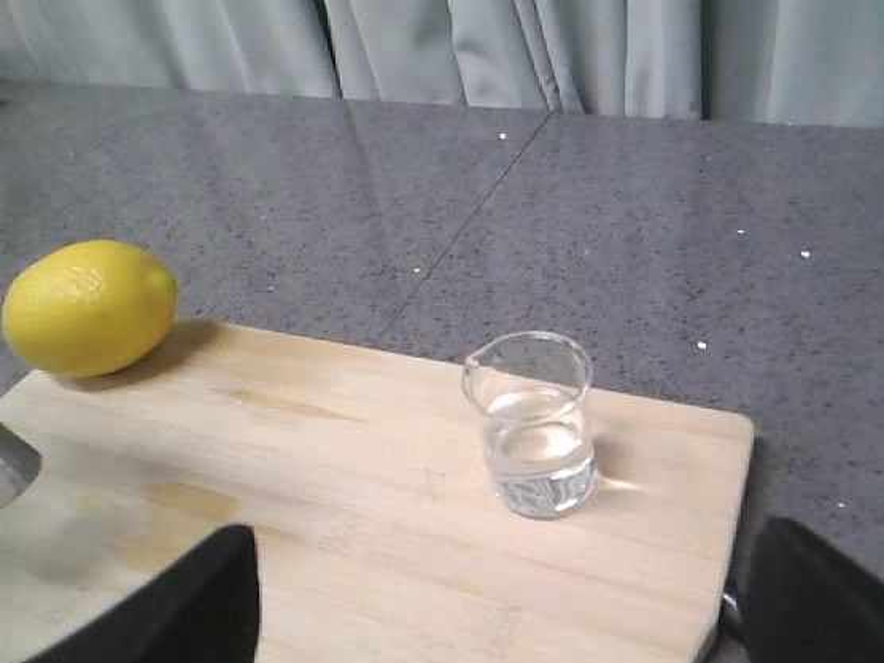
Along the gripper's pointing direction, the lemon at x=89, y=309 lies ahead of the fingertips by 26.3 centimetres.
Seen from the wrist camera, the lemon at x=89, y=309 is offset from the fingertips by 19.9 centimetres to the left.
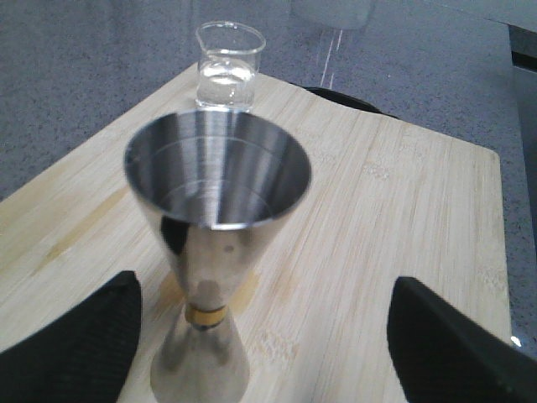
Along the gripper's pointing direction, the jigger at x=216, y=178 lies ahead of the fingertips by 2.0 centimetres.
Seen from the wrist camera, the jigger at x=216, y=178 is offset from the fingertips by 1.5 centimetres to the left.
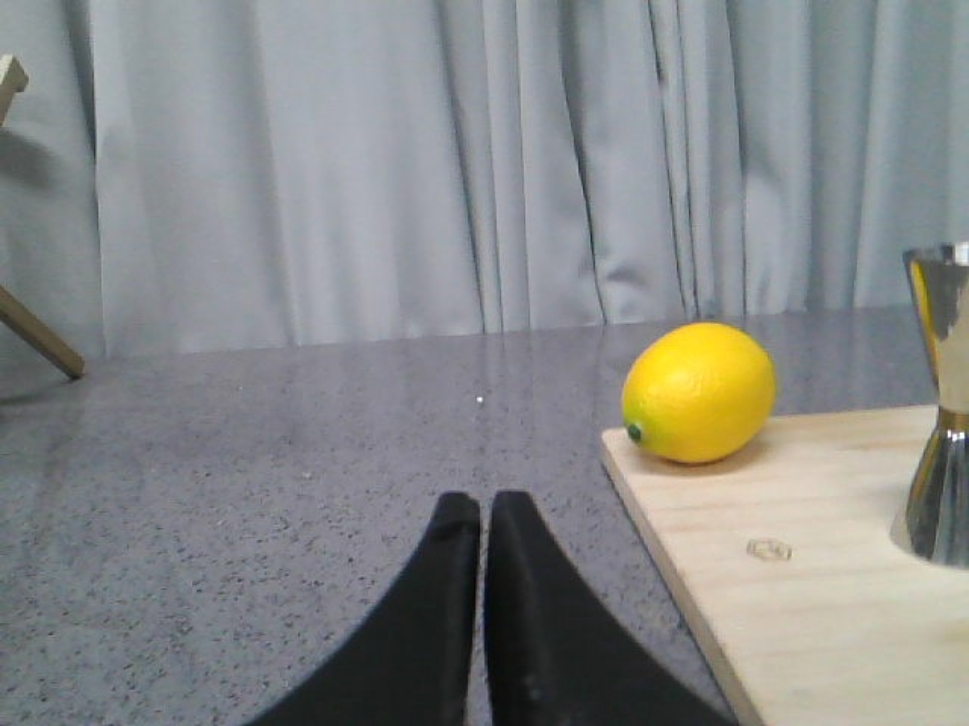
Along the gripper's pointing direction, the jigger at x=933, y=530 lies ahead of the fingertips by 14.7 centimetres.
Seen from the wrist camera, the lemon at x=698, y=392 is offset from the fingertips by 10.6 centimetres to the right.
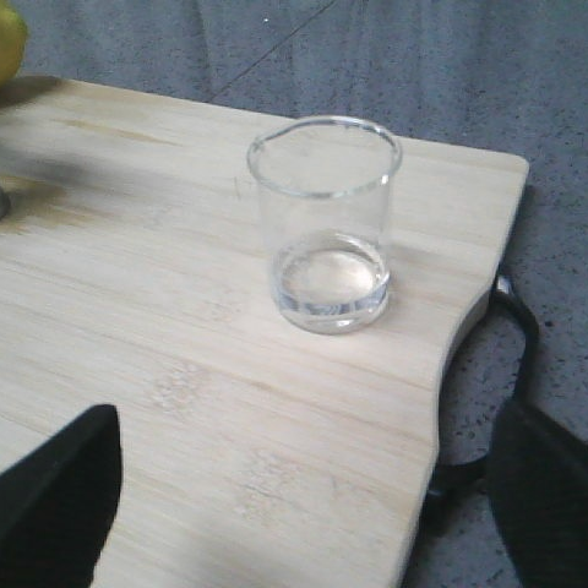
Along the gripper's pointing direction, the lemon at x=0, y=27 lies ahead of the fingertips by 27.1 centimetres.
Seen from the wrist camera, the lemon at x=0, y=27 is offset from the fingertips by 17.3 centimetres to the left.
